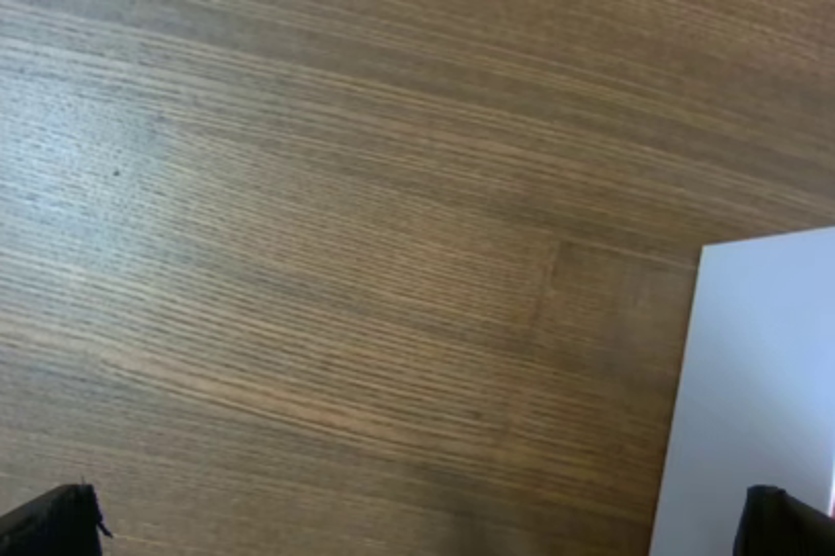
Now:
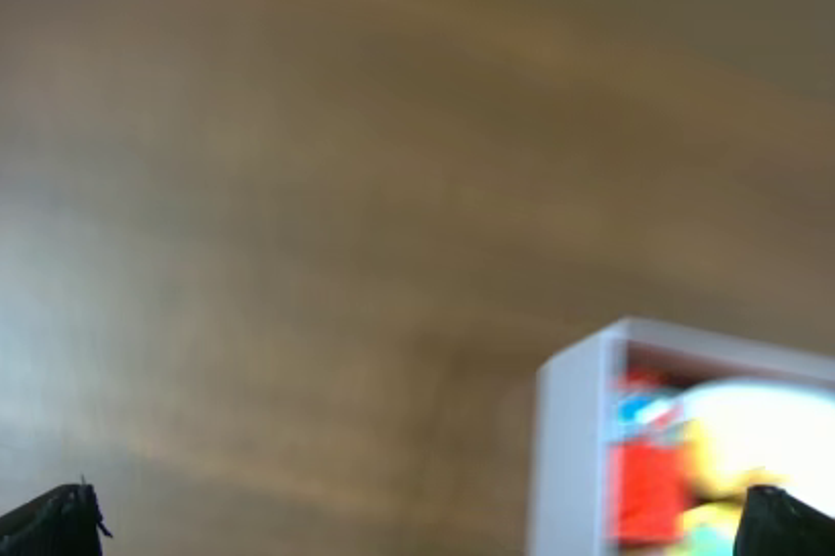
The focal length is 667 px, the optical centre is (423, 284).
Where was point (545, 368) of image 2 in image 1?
[710, 252]
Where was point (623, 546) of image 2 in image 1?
hidden
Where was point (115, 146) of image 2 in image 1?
out of view
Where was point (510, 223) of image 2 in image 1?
[671, 14]
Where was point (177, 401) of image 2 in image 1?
[166, 290]
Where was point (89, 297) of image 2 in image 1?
[29, 134]
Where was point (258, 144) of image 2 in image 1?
out of view
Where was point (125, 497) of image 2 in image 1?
[105, 422]
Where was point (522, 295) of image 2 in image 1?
[682, 132]
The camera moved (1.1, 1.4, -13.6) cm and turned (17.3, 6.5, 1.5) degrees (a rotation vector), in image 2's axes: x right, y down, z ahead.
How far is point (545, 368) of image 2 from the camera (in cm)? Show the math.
Same point in image 1: (710, 252)
Lens distortion: small
Corrected for the turn = (710, 252) rotated by (-17.3, -6.5, -1.5) degrees = (632, 448)
Parallax in x = 632 - 545 = 87 px
Pixels from centre = 632 - 423 = 209 px
Depth = (focal length * move right - pixels from centre * move ahead) / parallax = (667 * 1.1 - 209 * (-13.6)) / 87 = (733.7 - (-2842.4)) / 87 = 3576.1 / 87 = 41.1 cm
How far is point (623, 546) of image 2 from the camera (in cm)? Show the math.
Same point in image 1: hidden, so can't triangulate
Depth: about 36.1 cm
